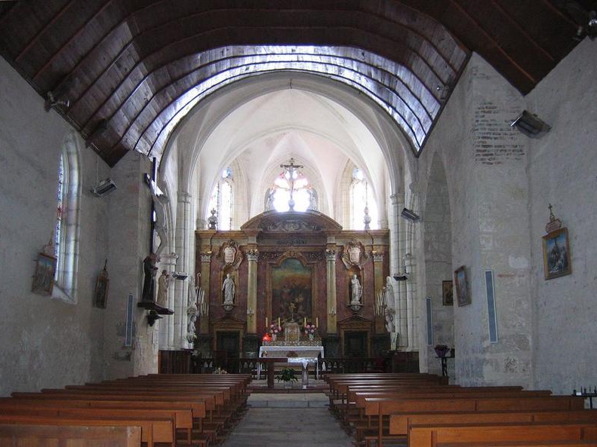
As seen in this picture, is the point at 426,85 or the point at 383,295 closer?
the point at 426,85

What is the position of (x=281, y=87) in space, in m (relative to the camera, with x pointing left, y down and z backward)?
(0.57, -4.69, -22.89)

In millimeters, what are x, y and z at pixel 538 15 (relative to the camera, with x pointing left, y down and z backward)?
(-3477, -3017, -9650)

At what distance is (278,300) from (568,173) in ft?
62.0

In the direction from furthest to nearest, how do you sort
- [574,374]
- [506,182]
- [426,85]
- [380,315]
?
[380,315] → [426,85] → [506,182] → [574,374]

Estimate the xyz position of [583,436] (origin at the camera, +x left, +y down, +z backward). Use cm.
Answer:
(-210, 157, -491)

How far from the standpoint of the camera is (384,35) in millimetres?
13587

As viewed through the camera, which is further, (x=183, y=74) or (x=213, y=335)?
(x=213, y=335)

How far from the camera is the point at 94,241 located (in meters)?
14.2

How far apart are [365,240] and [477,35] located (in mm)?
16663

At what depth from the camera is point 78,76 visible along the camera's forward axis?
11709 millimetres

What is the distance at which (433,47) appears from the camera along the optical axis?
12.5m

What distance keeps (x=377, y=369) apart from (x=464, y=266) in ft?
38.5

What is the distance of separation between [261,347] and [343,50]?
445 inches

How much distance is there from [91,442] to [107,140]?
1067cm

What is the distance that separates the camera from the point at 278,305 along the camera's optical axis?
27343 mm

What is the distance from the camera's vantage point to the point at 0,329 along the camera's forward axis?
385 inches

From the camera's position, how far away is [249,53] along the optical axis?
15882 mm

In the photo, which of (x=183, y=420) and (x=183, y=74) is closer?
(x=183, y=420)

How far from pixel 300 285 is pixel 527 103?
17.2 m

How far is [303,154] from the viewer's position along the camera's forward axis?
102ft

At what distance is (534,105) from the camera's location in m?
10.9

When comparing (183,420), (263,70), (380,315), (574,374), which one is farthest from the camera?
(380,315)
